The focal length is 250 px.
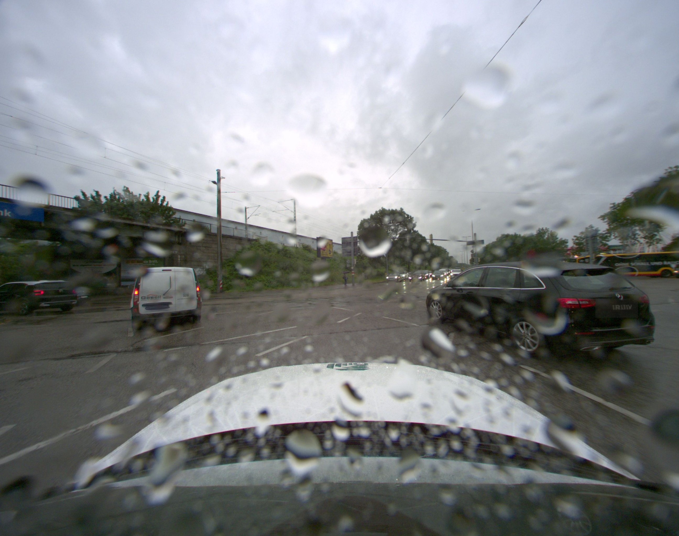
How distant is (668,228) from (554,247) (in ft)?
46.9

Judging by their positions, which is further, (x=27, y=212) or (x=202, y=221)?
(x=202, y=221)

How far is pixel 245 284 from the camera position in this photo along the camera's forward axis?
2635 cm

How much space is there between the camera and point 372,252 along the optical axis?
5198 cm

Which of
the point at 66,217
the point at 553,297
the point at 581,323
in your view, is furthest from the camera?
the point at 66,217

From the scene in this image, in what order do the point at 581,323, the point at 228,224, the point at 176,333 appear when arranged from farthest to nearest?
the point at 228,224 > the point at 176,333 > the point at 581,323

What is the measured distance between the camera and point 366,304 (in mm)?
10306

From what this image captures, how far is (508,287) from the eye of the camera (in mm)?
4666

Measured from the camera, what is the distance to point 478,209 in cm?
3716

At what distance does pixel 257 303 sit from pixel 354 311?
6.48m

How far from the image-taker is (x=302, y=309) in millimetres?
9744

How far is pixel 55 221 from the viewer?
59.0 ft

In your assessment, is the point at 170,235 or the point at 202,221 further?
the point at 202,221

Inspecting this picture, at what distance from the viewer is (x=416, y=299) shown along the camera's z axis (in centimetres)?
1120

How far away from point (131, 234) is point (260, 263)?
11536mm

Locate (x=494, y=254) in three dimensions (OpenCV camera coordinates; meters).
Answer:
(37.34, -2.88, 62.91)

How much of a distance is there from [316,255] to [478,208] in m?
26.1

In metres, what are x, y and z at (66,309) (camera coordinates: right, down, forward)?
(-14.49, 2.20, 13.28)

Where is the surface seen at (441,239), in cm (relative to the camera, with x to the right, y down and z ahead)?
(1271, -352, 3334)

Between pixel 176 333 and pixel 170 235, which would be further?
pixel 170 235

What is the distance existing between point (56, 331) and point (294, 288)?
64.0ft

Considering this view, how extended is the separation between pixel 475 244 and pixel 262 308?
31812 mm

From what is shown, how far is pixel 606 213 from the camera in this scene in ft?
148
